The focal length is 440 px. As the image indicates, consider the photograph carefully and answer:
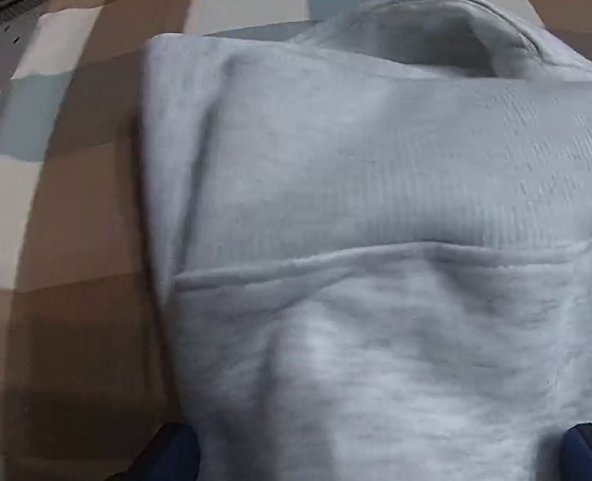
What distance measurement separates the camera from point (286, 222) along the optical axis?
103 millimetres

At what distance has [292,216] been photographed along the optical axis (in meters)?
0.10

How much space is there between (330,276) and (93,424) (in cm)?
7.7

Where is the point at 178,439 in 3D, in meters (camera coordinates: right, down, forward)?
(-0.028, 0.043, 0.090)

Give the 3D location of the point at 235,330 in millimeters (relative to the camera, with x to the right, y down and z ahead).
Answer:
(-14, 20, 99)

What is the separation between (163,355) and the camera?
0.11 m

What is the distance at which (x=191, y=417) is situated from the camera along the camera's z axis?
0.331 ft

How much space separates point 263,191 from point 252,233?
0.01m

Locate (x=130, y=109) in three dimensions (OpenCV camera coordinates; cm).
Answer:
(-6.4, -5.0, 15.5)

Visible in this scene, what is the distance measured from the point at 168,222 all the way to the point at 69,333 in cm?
4.5

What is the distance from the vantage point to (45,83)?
169 mm

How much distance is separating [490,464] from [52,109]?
197 mm

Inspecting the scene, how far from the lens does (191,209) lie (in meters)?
0.12

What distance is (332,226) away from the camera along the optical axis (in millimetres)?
100

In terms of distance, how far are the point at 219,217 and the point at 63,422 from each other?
0.07m

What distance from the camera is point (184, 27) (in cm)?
18.0

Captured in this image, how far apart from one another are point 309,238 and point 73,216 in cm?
8.5

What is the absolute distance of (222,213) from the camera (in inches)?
4.30
